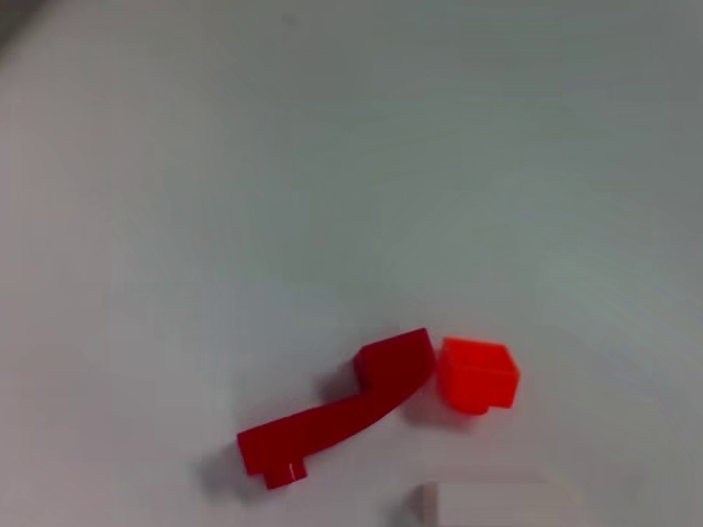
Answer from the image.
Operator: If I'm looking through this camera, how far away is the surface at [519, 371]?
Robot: Roughly 20.7cm.
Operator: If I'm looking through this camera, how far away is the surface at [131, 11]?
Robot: Roughly 21.8cm.
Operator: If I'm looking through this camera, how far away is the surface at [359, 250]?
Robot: Roughly 20.9cm.
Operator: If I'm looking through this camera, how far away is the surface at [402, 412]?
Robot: Roughly 20.0cm.
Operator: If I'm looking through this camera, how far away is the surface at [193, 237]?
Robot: Roughly 20.5cm.
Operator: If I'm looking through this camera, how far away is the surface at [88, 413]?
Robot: Roughly 19.1cm.
